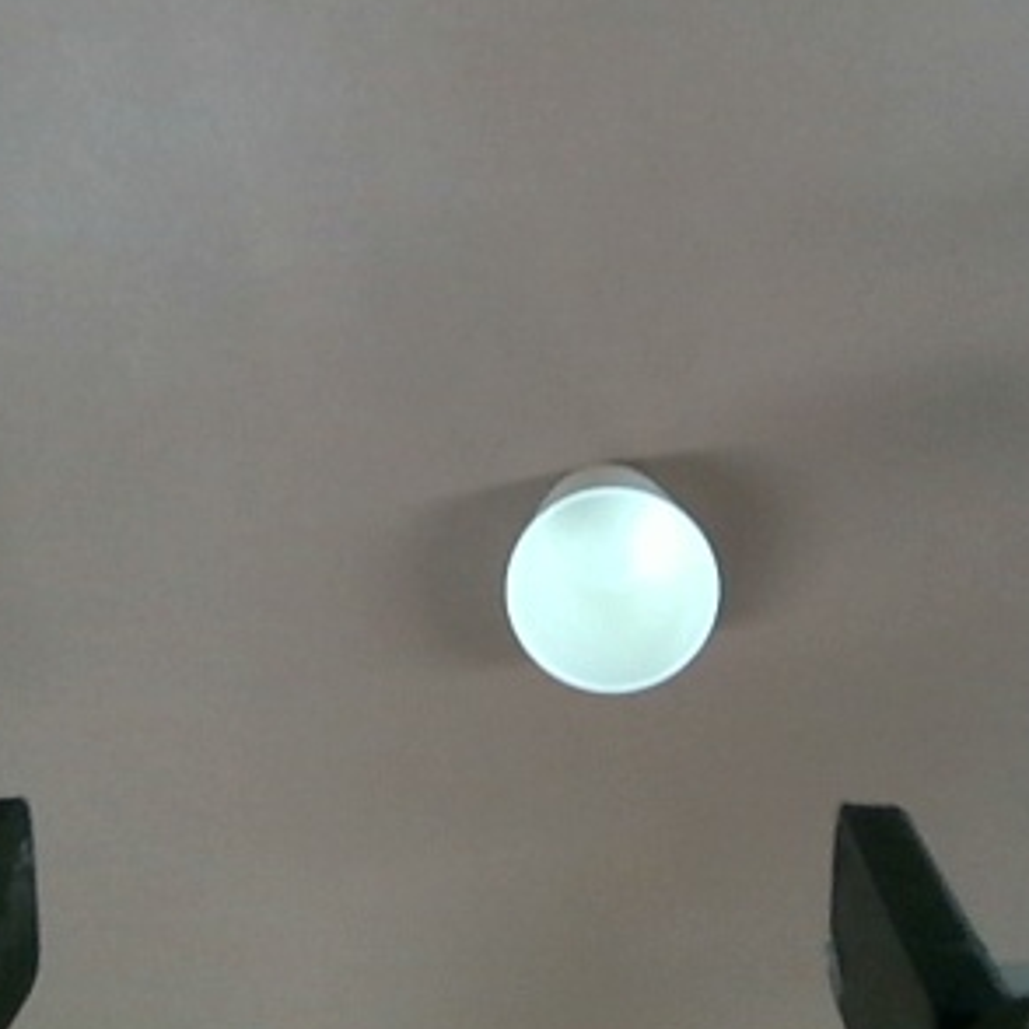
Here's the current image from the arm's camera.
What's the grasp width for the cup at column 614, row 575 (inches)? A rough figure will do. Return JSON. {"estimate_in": 3}
